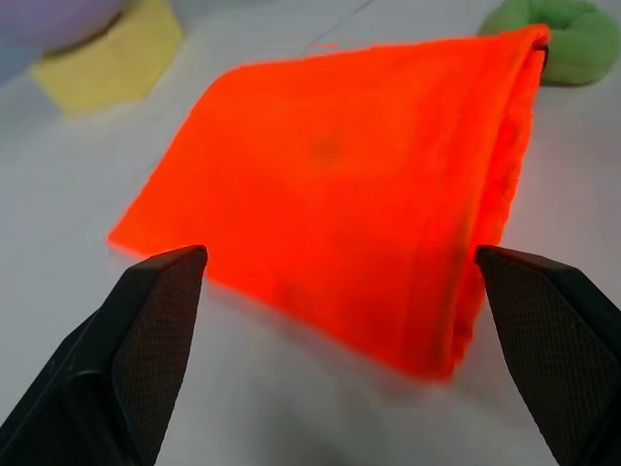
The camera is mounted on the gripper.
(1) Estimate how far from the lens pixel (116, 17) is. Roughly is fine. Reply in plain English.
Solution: About 13 in.
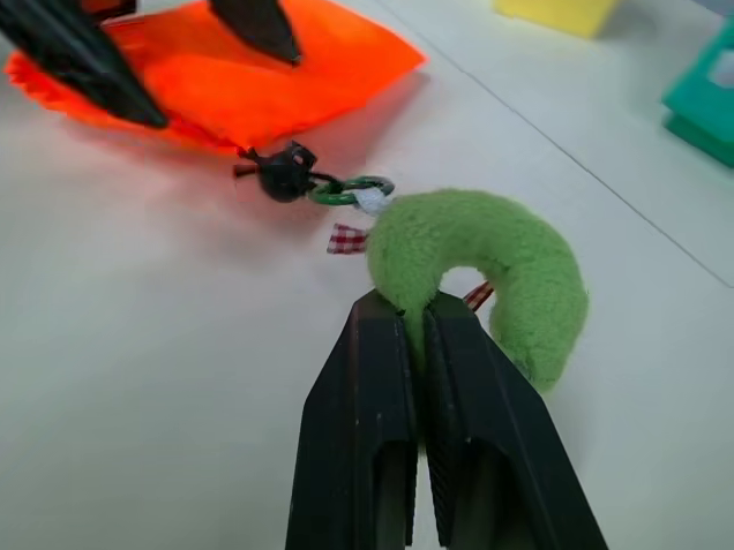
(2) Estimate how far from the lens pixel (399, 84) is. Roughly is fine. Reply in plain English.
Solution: About 13 in.
